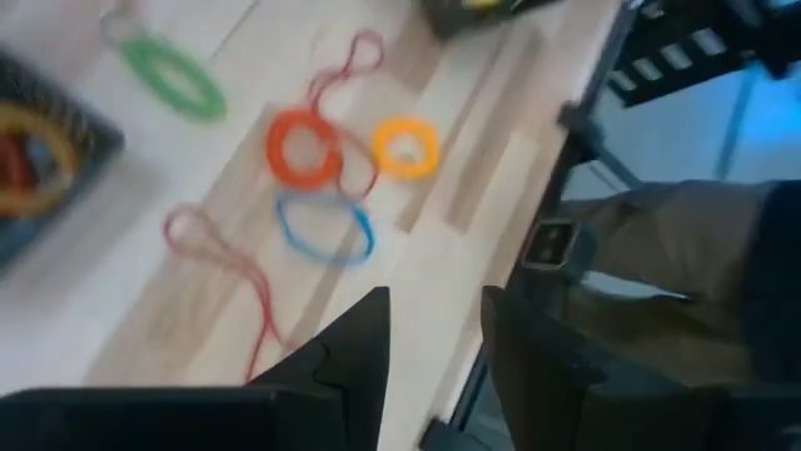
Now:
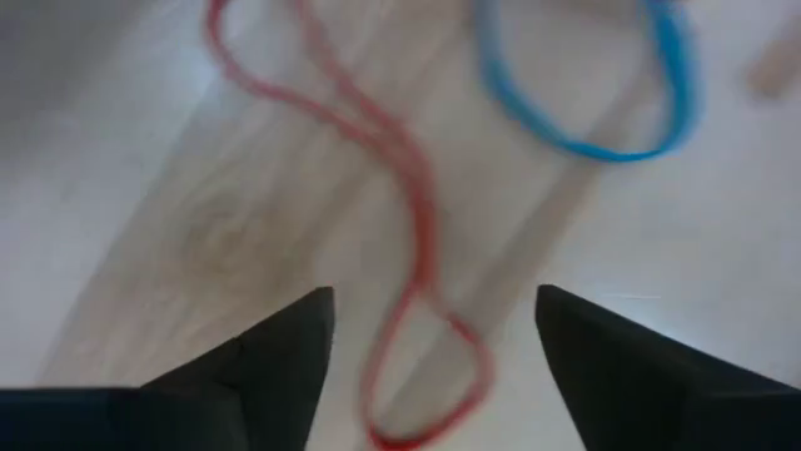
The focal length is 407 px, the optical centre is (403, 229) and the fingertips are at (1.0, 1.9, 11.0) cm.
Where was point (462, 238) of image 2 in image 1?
[285, 306]
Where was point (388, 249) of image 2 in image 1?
[251, 315]
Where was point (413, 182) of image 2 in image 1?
[260, 284]
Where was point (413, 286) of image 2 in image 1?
[265, 331]
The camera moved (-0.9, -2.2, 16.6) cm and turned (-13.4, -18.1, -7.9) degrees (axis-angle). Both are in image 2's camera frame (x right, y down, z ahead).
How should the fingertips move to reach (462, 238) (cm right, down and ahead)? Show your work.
In image 1: (285, 306)
Lens distortion: small
Without the rotation = (285, 306) rotated by (13.4, 18.1, 7.9) degrees = (415, 201)
Disparity in x = 415 - 462 = -47 px
Pixels from centre = 415 - 403 = 12 px
Depth = (focal length · move right - pixels from centre · move ahead) / disparity = (407 · (-0.9) - 12 · 16.6) / (-47) = (-366.3 - 199.2) / (-47) = -565.5 / (-47) = 12.0 cm
Right of the camera = (x - centre x) · depth / focal length = (462 - 403) · 12.0 / 407 = 1.7 cm
Down from the camera = (y - centre y) · depth / focal length = (238 - 229) · 12.0 / 407 = 0.3 cm
From the fingertips = (right, down, depth) - fingertips = (1.7, 0.3, 12.0) - (1.0, 1.9, 11.0) = (0.7, -1.6, 1.0) cm
Would closing now pinch that exact spot? no
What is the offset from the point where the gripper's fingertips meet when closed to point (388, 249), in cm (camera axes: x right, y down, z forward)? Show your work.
In image 1: (251, 315)
Lens distortion: too large to triangulate
Depth by eye ≈ 11.7 cm
Right of the camera = (x - centre x) · depth / focal length = (388 - 403) · 11.7 / 407 = -0.4 cm
Down from the camera = (y - centre y) · depth / focal length = (249 - 229) · 11.7 / 407 = 0.6 cm
From the fingertips = (right, down, depth) - fingertips = (-0.4, 0.6, 11.7) - (1.0, 1.9, 11.0) = (-1.4, -1.3, 0.7) cm
Would closing now pinch that exact spot? maybe
